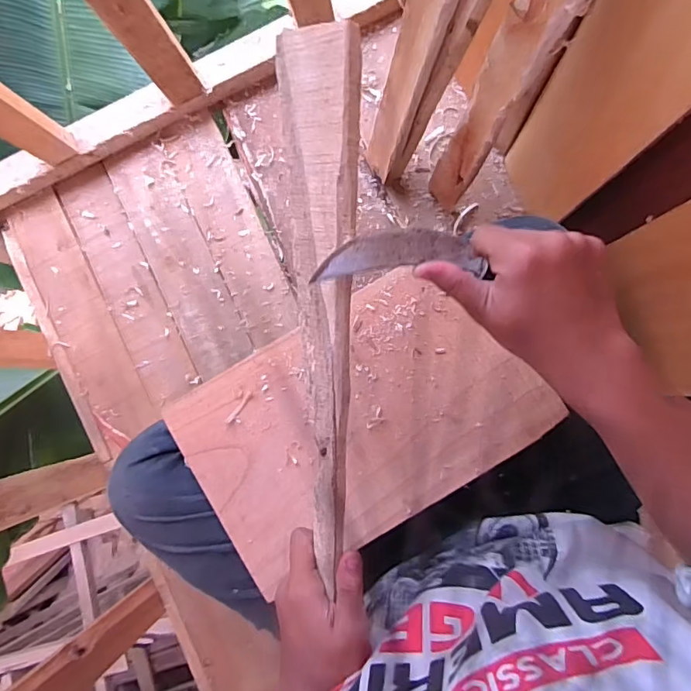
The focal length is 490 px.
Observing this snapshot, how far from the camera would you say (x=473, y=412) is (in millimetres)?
451

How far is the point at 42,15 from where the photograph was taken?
4.057 feet

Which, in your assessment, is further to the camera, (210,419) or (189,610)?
(189,610)

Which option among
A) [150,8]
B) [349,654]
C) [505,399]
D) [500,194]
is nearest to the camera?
[349,654]

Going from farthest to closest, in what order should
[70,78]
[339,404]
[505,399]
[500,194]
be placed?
[70,78] → [500,194] → [505,399] → [339,404]

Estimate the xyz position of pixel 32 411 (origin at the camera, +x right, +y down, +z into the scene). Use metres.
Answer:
(-0.694, 0.147, 1.083)

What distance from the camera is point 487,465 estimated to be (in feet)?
1.468

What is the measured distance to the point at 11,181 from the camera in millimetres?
711

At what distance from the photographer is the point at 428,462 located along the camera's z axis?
452mm

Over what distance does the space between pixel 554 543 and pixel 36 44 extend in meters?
1.613

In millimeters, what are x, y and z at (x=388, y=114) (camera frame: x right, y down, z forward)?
(50, -269, 569)

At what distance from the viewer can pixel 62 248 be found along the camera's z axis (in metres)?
0.741

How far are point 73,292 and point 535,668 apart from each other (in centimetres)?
74.5

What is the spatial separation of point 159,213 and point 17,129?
194 millimetres

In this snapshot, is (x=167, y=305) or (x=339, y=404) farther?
(x=167, y=305)

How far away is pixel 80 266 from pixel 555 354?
69.7 centimetres

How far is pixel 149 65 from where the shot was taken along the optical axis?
2.001 ft

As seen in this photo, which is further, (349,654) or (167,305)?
(167,305)

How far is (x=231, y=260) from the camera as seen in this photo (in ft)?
2.350

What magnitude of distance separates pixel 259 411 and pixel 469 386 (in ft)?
0.651

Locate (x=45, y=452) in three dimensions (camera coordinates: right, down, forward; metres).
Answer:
(-0.687, 0.244, 1.121)

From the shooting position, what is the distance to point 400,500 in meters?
0.449

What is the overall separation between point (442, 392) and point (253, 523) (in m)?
0.214
